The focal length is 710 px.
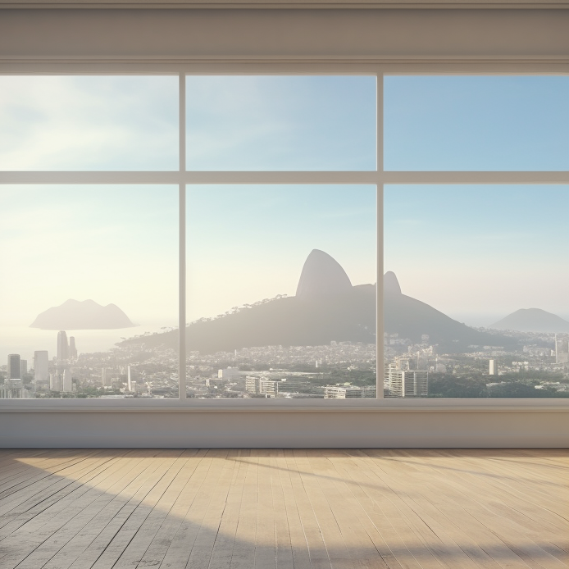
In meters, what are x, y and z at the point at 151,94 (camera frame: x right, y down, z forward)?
(-1.09, -1.55, 5.93)

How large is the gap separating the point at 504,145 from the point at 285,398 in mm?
2761

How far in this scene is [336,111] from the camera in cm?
596

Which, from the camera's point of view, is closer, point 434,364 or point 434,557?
point 434,557

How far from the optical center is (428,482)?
4.07 metres

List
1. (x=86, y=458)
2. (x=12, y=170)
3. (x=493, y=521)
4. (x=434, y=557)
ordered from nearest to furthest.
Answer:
(x=434, y=557)
(x=493, y=521)
(x=86, y=458)
(x=12, y=170)

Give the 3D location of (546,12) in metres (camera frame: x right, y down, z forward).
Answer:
(2.13, -2.20, 5.94)

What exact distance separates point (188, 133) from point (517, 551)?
14.2 feet

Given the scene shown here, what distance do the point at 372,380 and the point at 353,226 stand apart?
4.19 ft

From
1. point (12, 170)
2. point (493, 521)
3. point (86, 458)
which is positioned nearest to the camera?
point (493, 521)

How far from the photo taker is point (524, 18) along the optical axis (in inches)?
233

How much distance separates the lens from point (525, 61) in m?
5.90

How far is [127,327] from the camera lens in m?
5.81

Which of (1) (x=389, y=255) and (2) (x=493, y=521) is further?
(1) (x=389, y=255)

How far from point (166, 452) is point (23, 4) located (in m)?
3.73

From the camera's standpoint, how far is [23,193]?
5.87 m

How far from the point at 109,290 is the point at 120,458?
1500mm

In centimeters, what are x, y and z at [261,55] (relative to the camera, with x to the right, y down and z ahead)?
(-19, -185, 587)

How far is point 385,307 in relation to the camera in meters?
5.87

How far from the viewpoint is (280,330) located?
5.87m

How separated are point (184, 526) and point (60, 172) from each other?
12.3 feet

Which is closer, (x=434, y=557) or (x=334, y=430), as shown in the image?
(x=434, y=557)

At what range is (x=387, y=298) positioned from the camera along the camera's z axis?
5.88 metres
